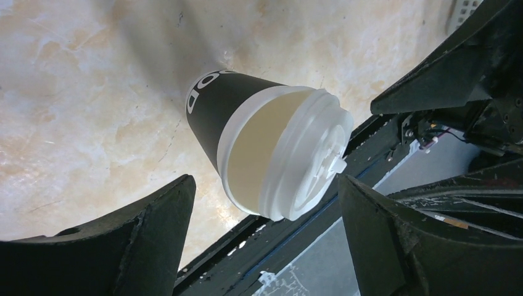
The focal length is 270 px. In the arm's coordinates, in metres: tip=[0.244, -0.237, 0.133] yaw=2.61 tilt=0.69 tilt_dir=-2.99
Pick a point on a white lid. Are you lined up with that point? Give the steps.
White lid: at (306, 164)
Spot straight below the gripper: (265, 182)
Error right in the picture ≈ 0.017 m
Error up in the picture ≈ 0.012 m
Picture right, in the arm's axes = (cos(yaw), sin(yaw)) = (cos(2.61), sin(2.61)) = (-0.862, 0.507)
Picture up, in the arm's axes = (-sin(yaw), cos(yaw)) = (-0.507, -0.862)
Move = error right * picture right + error up * picture up = 0.017 * (-0.862, 0.507) + 0.012 * (-0.507, -0.862) = (-0.021, -0.002) m
Goal = tip + move = (0.244, -0.237) + (-0.021, -0.002) = (0.223, -0.239) m
Length of the move = sqrt((-0.021)^2 + (-0.002)^2) = 0.021 m
Lined up (within 0.02 m)? 0.021 >= 0.02, so no
